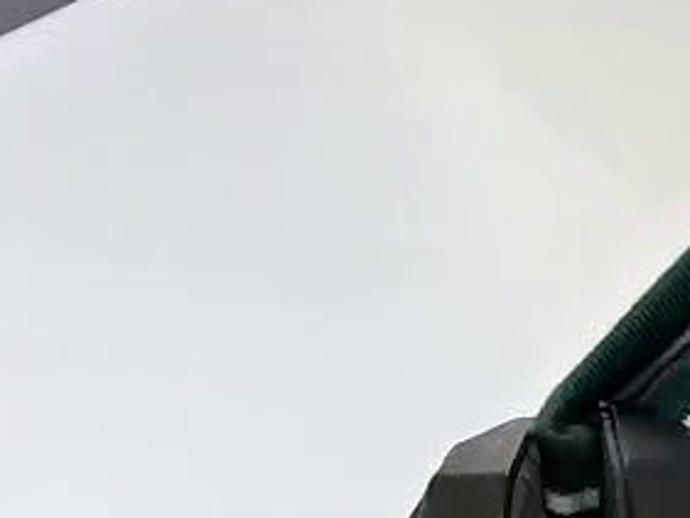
In this image, the depth of the hem at (561, 487) is roughly 9.1 centimeters.
In this image, the depth of the surface at (288, 271) is roughly 25.7 centimeters.
In this image, the depth of the surface at (200, 244) is roughly 27.9 centimeters.
In this image, the depth of the surface at (99, 502) is roughly 21.6 centimeters.
In this image, the depth of the surface at (222, 261) is roughly 27.0 centimeters.
